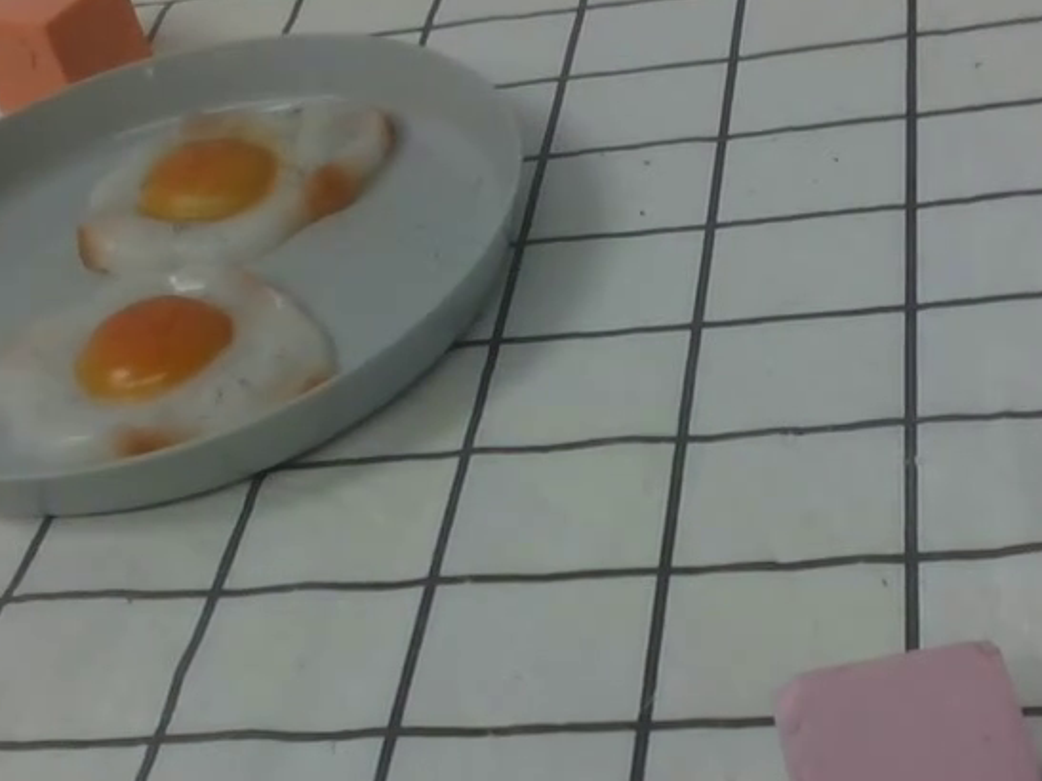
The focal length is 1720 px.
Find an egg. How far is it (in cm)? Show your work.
Position in the image: (231, 176)
Opposite edges: (87, 204), (379, 169)
Span in pixels = sqrt((379 - 87)^2 + (204 - 169)^2) = 294 px
Actual span: about 8.2 cm
Depth = focal length * actual span / span in pixels = 1720 * 8.2 / 294 = 48.0 cm
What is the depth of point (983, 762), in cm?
24.7
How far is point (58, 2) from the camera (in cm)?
50.3
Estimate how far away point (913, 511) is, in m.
0.334
